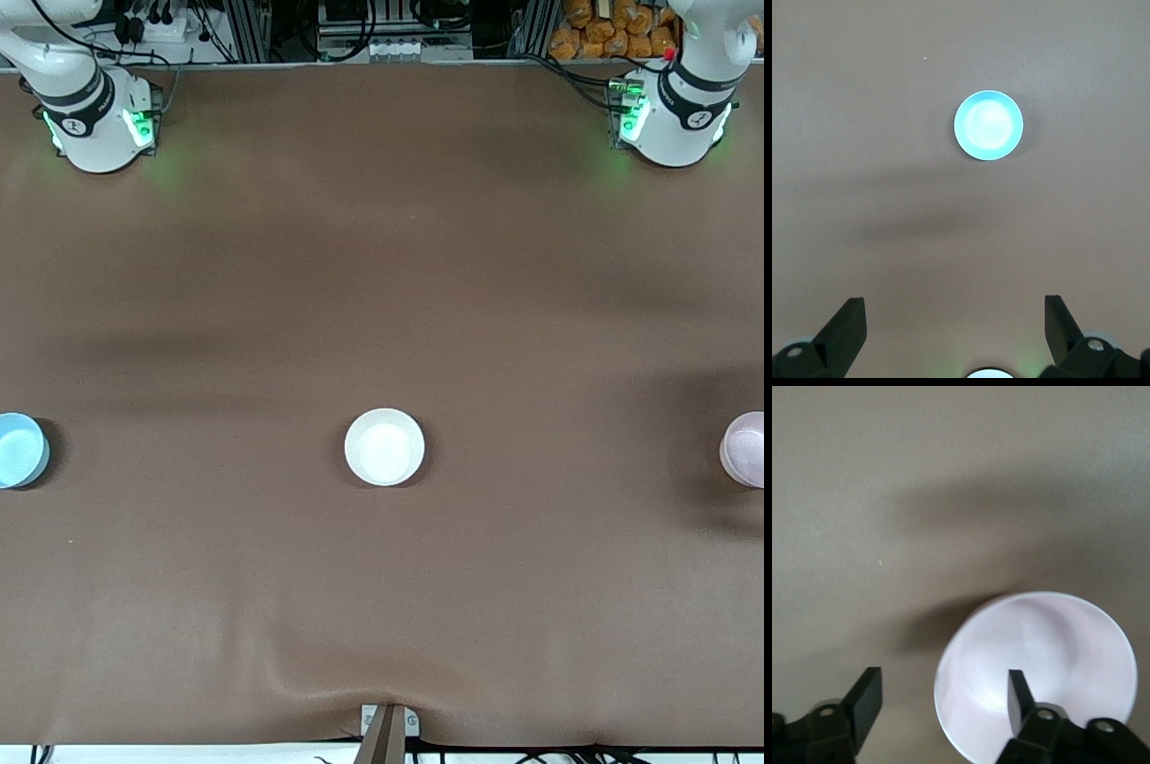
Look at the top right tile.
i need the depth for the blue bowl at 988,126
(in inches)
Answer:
22 inches
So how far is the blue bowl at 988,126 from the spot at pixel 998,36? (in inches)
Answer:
6 inches
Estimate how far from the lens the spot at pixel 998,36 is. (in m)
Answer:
0.54 metres
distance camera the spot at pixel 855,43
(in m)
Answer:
0.56 metres
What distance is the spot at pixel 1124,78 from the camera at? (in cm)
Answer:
53 centimetres
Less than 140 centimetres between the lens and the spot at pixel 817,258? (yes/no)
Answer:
yes
